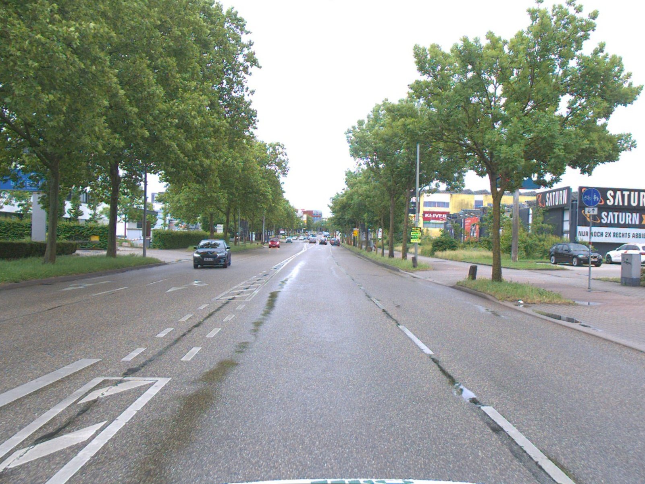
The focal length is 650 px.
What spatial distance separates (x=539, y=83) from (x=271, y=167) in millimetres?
54395

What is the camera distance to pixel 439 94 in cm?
1986

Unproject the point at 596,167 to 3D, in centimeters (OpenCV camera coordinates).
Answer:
(908, -234, 2151)

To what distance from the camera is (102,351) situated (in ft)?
28.8

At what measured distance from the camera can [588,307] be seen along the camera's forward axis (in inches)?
601

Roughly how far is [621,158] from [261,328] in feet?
41.6

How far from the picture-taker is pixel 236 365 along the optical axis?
7.91m

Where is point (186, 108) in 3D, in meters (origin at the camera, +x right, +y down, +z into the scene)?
(-5.26, -4.92, 25.26)

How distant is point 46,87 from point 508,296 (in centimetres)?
1370

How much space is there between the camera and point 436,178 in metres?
42.0

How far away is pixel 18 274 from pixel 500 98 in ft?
53.6

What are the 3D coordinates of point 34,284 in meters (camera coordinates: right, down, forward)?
(-9.41, 1.32, 21.33)

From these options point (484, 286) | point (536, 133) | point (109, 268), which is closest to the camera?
point (536, 133)

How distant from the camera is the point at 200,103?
2630cm

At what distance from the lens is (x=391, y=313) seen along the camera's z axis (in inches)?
549

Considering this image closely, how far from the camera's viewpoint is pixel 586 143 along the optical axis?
668 inches

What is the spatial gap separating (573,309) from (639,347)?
528 cm

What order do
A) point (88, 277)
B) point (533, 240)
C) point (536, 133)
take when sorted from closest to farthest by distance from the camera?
point (536, 133)
point (88, 277)
point (533, 240)

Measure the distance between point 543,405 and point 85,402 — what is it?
4.30m

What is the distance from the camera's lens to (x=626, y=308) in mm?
15243

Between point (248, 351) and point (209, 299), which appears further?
point (209, 299)

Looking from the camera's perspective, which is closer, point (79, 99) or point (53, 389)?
point (53, 389)

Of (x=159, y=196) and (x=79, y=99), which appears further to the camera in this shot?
(x=159, y=196)
